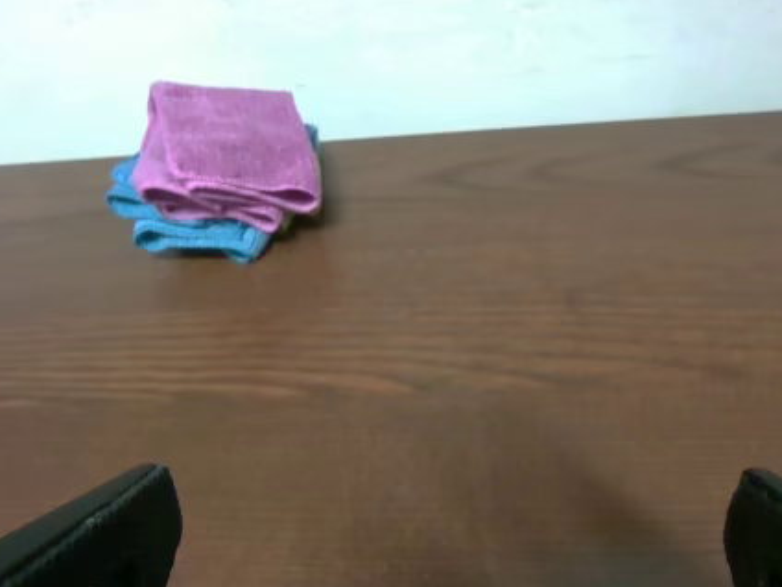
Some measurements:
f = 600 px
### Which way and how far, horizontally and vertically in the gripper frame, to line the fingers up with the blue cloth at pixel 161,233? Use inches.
left by 8.2 inches / down by 3.3 inches

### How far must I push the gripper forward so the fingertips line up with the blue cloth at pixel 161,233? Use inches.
13.2 inches

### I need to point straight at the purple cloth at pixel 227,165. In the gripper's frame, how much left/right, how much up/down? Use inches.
left by 6.0 inches / down by 1.4 inches

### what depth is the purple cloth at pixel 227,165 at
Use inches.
16.5 inches

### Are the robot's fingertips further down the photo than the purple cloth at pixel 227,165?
yes

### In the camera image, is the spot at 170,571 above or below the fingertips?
below

